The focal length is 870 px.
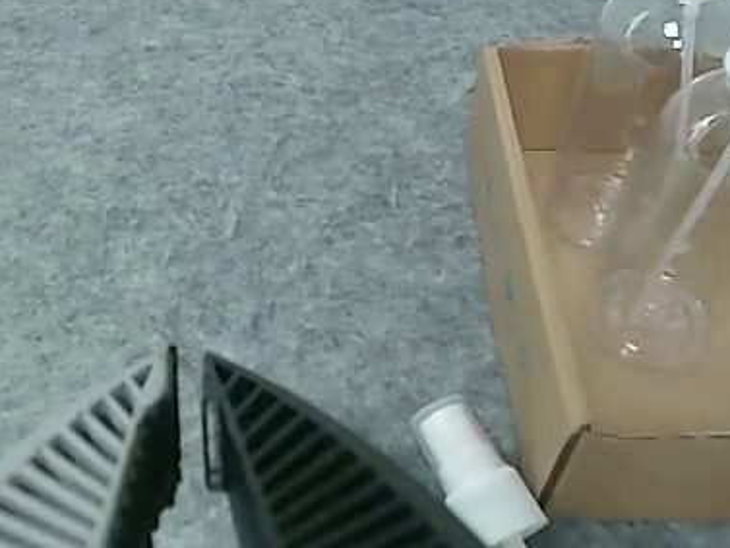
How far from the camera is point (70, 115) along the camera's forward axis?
0.383 meters

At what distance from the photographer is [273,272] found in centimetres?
32.6

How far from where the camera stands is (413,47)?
42.5 centimetres

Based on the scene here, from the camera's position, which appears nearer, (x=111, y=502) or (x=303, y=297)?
(x=111, y=502)

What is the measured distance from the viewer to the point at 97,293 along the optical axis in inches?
12.43

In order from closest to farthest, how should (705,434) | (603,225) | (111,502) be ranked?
(111,502) < (705,434) < (603,225)

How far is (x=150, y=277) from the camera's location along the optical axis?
0.322 m

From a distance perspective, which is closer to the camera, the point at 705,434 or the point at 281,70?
the point at 705,434

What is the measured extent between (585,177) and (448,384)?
0.095 metres

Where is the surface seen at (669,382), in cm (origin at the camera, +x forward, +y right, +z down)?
(31.2, 10.2, 3.6)

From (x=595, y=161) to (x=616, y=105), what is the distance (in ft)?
0.095

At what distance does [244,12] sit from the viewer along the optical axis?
441 millimetres

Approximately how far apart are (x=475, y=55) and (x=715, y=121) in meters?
0.194

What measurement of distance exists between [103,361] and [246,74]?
0.170 m

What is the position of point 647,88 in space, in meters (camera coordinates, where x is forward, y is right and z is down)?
(0.288, 0.090, -0.060)

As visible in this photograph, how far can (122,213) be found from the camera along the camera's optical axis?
13.49 inches

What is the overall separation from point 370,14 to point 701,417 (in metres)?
0.252

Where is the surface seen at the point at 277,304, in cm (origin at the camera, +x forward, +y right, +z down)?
(31.6, -3.2, 1.1)

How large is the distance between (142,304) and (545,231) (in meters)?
0.159

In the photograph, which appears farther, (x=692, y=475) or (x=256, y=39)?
(x=256, y=39)

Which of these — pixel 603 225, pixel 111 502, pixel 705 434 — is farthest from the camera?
pixel 603 225

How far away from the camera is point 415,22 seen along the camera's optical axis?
0.441m

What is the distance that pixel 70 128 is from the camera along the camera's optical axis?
377mm
